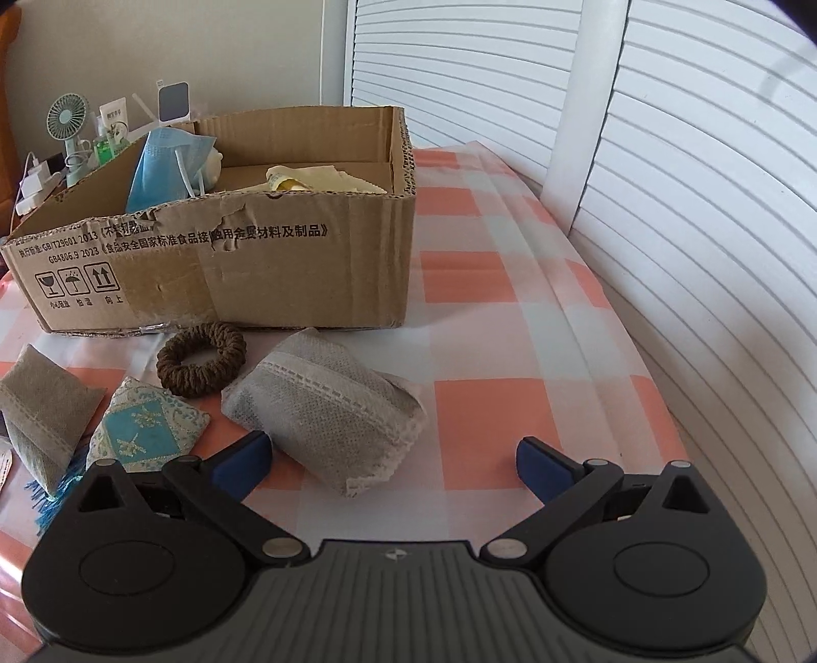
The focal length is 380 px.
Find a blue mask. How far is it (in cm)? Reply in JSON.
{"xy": [171, 150], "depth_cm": 18.7}
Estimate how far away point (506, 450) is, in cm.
15.3
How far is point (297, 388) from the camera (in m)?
0.142
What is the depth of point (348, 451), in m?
0.130
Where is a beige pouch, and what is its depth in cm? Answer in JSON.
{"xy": [344, 419], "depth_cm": 13.3}
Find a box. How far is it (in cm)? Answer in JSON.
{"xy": [282, 258], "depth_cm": 16.0}
